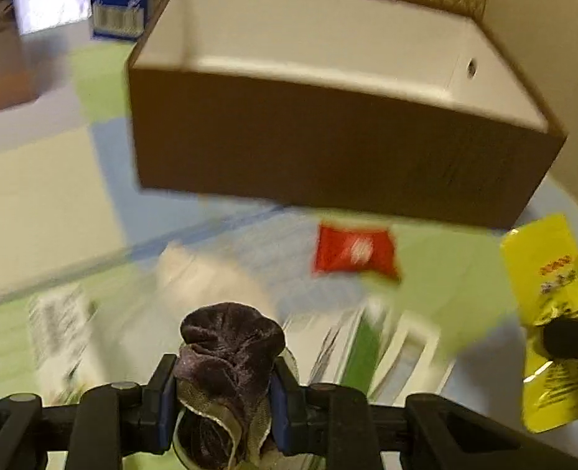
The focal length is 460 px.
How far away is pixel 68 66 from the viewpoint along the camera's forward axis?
488 mm

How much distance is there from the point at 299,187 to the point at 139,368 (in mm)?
186

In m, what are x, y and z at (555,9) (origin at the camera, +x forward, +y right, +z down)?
(0.774, 0.576, -0.470)

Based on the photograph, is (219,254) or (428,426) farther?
(219,254)

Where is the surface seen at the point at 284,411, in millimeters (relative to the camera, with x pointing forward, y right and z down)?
(107, 0, 43)

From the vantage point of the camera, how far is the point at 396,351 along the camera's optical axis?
273 mm

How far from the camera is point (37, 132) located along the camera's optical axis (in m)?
0.40

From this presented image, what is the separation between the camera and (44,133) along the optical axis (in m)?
0.40

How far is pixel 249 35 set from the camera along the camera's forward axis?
506 mm

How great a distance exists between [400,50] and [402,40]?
0.49 inches

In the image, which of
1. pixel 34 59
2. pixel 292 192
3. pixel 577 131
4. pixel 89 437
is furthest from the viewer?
pixel 577 131

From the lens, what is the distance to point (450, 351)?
310 millimetres

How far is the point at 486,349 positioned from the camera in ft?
1.03

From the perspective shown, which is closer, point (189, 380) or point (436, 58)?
point (189, 380)

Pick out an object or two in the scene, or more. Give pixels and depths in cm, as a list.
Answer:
- open brown box [336, 164]: 34.7 cm
- dark velvet scrunchie [229, 350]: 13.8 cm
- red packet [355, 250]: 33.7 cm
- checked tablecloth [1, 206]: 33.3 cm

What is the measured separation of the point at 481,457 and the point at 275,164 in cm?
29.5

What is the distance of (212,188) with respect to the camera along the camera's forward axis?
36.7cm

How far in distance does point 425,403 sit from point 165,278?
202mm
